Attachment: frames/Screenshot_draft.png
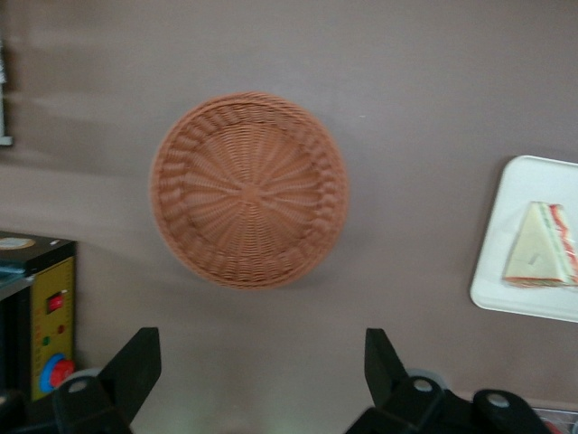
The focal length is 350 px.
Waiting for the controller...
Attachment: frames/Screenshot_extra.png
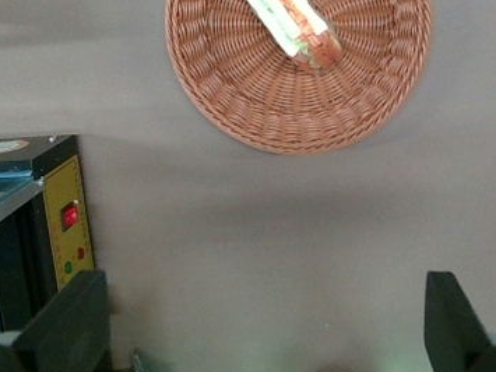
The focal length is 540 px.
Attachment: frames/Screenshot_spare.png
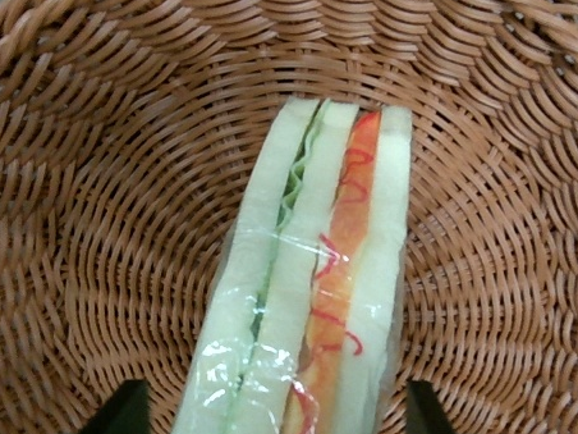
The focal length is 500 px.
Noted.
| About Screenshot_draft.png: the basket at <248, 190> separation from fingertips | 41 cm. |
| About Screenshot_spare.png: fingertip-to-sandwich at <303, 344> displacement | Right by 1 cm / up by 3 cm / back by 3 cm. |
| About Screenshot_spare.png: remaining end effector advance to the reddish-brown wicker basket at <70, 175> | 5 cm. |
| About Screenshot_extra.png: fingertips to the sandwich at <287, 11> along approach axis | 40 cm. |
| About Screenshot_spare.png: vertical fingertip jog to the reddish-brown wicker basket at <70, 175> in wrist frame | Up by 7 cm. |
